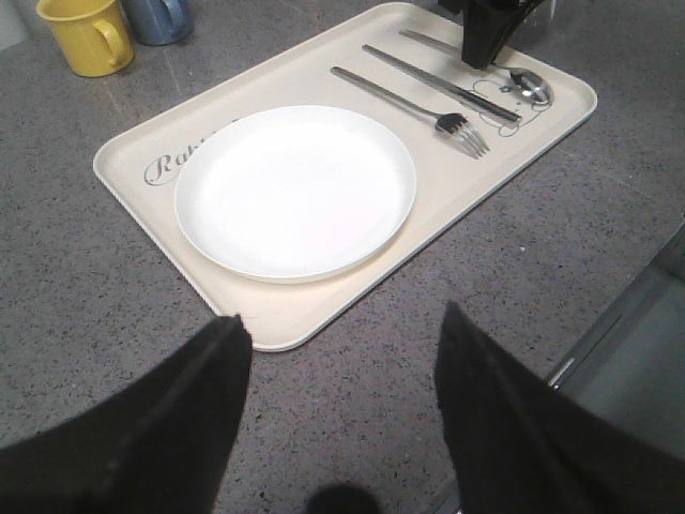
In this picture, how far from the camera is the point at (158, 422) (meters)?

0.075 meters or so.

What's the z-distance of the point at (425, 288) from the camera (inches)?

The camera is 14.0 inches from the point at (425, 288).

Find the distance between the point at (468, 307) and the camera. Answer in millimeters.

I'd estimate 344 millimeters.

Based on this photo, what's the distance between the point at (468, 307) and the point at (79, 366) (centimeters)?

Just about 25.2 centimeters.

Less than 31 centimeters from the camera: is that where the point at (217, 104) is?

no

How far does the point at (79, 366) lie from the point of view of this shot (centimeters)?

Maybe 33.6 centimeters.

